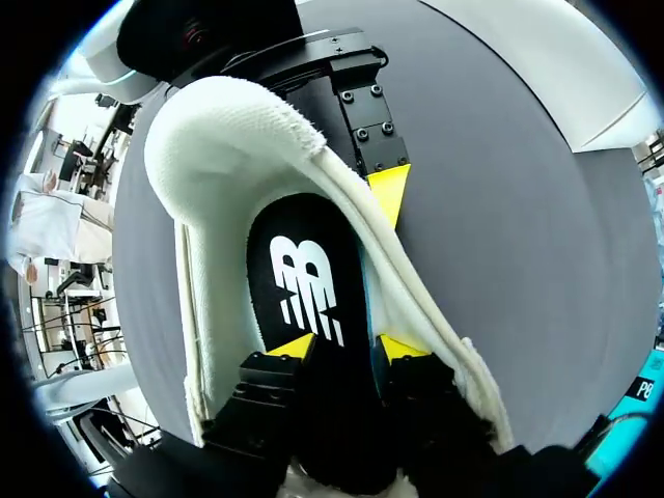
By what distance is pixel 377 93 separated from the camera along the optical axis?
0.077 m

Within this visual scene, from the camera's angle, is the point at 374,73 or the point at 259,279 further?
the point at 259,279

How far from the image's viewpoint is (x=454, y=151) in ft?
0.429

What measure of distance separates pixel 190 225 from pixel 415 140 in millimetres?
148

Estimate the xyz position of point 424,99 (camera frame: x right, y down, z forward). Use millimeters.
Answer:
(64, -129, 137)

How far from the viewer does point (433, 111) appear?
0.444 ft

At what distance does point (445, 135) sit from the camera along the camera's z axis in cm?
13.3

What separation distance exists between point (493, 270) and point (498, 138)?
10.6 centimetres

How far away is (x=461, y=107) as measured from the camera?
0.131m

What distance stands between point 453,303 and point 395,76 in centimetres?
19.4

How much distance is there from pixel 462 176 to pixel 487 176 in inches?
0.82

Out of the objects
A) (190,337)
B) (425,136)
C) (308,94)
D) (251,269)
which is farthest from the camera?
(308,94)

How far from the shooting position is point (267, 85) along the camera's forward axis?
0.244 feet

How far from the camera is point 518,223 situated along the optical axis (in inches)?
4.68

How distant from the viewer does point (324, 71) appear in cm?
7.6

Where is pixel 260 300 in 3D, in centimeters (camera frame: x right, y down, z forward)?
(-4.6, 2.4, 10.8)

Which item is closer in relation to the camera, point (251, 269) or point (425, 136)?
point (251, 269)
